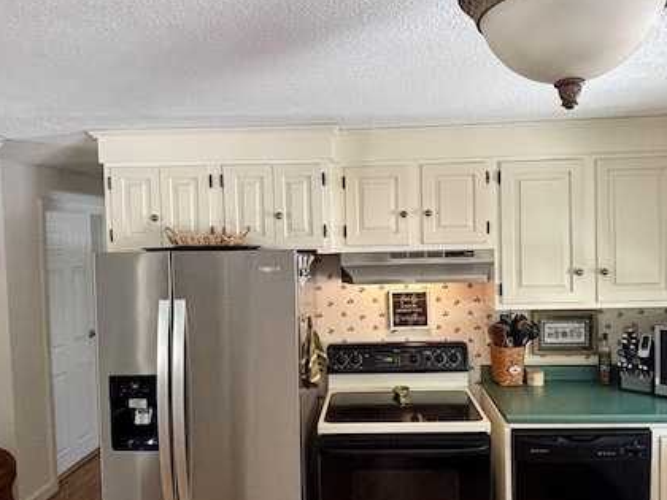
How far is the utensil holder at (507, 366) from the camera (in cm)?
324.6
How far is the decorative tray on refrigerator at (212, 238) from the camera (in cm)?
272.3
